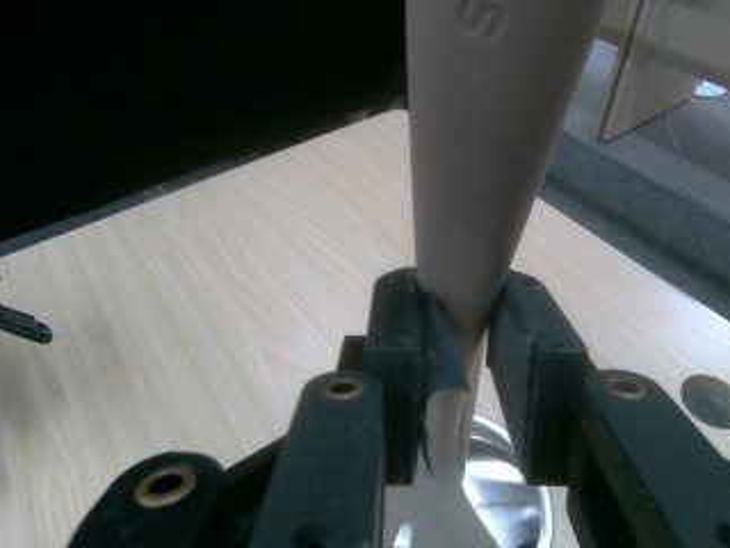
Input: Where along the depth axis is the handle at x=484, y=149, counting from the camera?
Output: Depth: 64 mm.
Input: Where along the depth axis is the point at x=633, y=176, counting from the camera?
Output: Depth: 1628 mm.
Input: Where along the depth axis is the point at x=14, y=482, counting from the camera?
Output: Depth: 384 mm.
